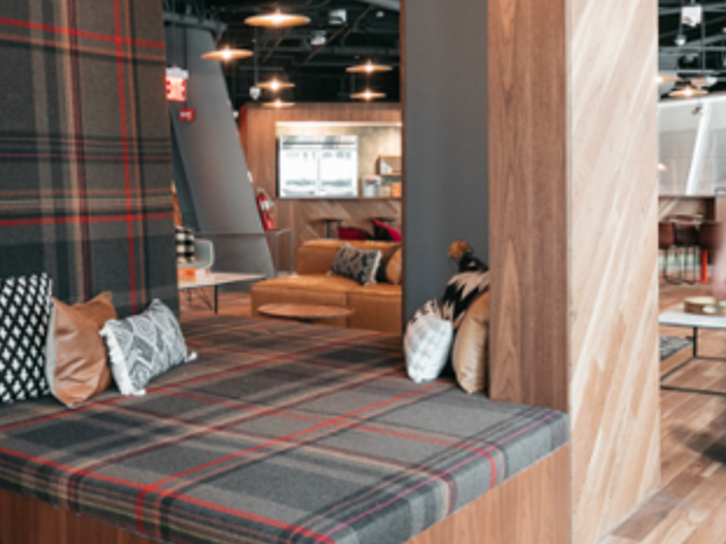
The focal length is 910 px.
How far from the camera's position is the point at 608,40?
3.65m

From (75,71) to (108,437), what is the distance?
1.74m

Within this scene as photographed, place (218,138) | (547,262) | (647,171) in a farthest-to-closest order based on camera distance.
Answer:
1. (218,138)
2. (647,171)
3. (547,262)

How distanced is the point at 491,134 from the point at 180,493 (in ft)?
5.93

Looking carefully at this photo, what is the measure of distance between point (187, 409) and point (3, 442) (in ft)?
2.18

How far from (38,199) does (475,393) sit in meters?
1.87

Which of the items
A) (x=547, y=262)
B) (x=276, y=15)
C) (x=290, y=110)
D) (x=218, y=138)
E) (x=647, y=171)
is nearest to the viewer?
(x=547, y=262)

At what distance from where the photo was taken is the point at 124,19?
158 inches

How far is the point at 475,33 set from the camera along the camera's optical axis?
415 centimetres

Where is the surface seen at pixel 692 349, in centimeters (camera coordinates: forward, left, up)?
(782, -257, -58)

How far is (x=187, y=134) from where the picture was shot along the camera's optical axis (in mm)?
11836

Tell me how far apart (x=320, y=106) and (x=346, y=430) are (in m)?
15.6

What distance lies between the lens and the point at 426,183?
4.37 m

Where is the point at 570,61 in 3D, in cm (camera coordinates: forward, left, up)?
(328, -72, 74)

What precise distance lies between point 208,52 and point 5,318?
9.10 meters

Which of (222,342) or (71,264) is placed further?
(222,342)

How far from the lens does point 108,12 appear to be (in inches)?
154

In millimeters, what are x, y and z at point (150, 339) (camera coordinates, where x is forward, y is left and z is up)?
(3582, 845, -267)

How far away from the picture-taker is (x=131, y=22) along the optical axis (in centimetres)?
407

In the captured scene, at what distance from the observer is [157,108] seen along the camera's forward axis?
4.25 m

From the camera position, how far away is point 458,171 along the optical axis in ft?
14.1

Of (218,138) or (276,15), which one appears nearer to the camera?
(276,15)

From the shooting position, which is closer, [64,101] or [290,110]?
[64,101]
